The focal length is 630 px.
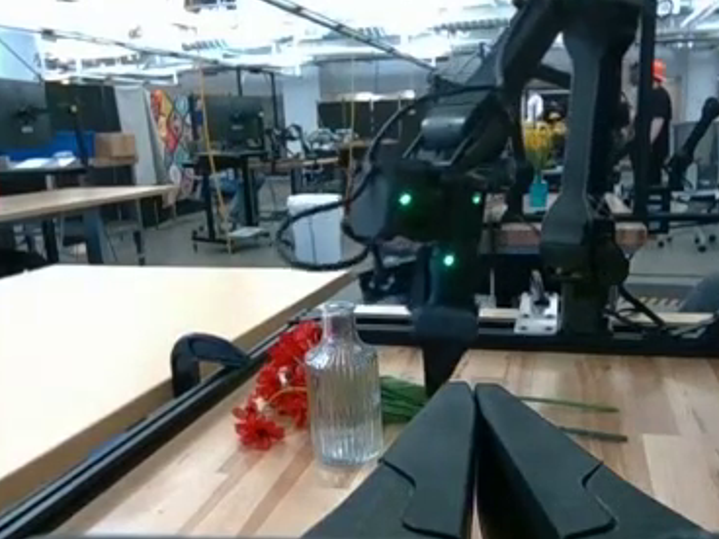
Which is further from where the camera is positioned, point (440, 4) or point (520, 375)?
point (440, 4)

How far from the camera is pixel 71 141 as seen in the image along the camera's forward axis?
4576 millimetres

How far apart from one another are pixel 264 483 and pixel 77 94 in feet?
15.36

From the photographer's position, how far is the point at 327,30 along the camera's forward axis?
538.8cm

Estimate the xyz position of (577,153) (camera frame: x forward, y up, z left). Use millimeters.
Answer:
(674, 126, -237)

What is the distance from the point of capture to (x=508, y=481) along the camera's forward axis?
7.5 cm

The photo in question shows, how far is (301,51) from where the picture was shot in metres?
5.44

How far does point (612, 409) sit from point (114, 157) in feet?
15.95

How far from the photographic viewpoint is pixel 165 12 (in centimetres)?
538.4

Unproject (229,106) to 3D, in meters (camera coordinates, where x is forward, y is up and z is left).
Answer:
(5.373, 1.324, 1.043)

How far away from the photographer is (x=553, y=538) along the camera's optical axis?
59 millimetres

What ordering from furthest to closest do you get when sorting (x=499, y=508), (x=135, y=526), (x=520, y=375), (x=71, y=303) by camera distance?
(x=71, y=303) > (x=520, y=375) > (x=135, y=526) > (x=499, y=508)

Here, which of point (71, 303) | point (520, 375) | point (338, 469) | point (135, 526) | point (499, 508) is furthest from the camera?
point (71, 303)

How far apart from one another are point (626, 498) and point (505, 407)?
0.03 meters

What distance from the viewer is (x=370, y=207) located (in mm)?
543

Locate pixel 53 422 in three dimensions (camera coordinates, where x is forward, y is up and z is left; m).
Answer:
(0.645, -0.152, 0.300)

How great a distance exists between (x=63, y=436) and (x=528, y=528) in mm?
632

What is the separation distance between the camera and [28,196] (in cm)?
336.6

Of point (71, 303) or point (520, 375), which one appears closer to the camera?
point (520, 375)

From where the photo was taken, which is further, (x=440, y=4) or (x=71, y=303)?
(x=440, y=4)

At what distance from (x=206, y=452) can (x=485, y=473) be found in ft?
1.63

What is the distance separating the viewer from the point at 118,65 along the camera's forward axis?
5.43 m

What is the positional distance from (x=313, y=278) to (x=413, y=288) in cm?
65.4
